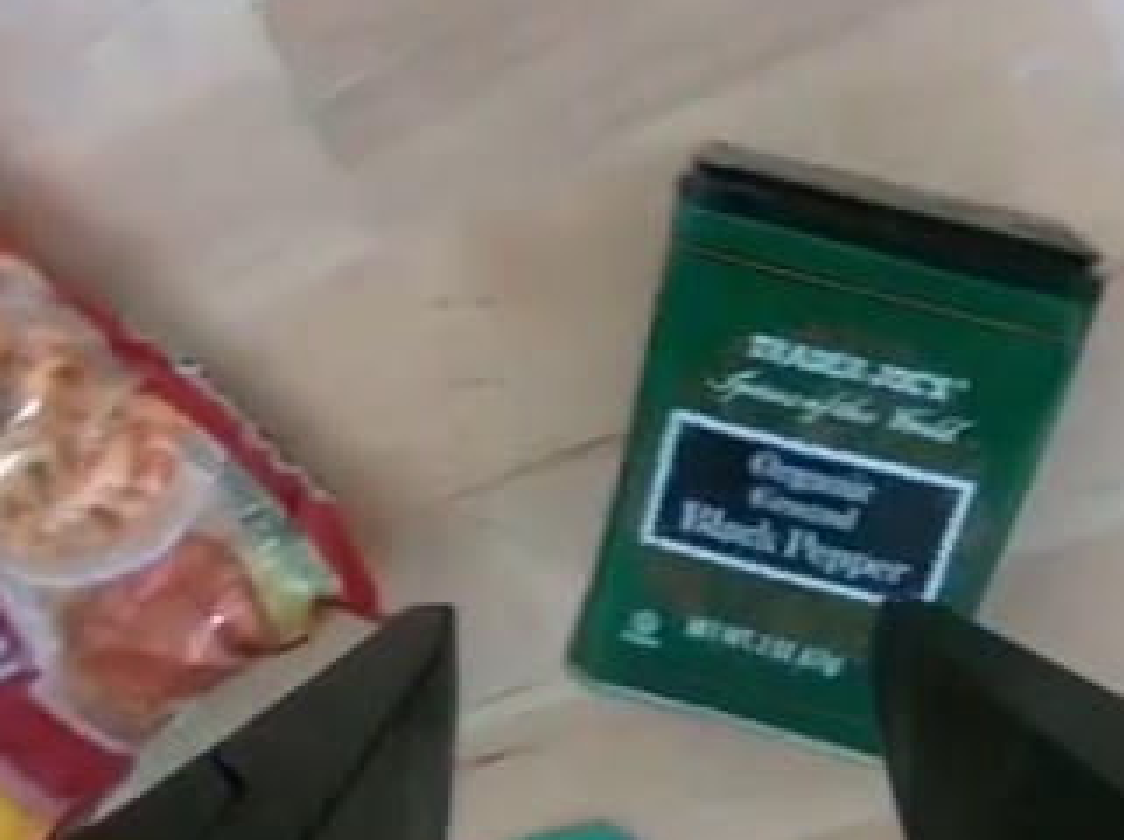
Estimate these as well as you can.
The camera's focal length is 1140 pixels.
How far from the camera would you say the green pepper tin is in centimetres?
About 15.9 centimetres.
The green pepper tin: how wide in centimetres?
I'd put it at 5.5 centimetres.
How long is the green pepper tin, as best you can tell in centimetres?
I'd say 8.2 centimetres.
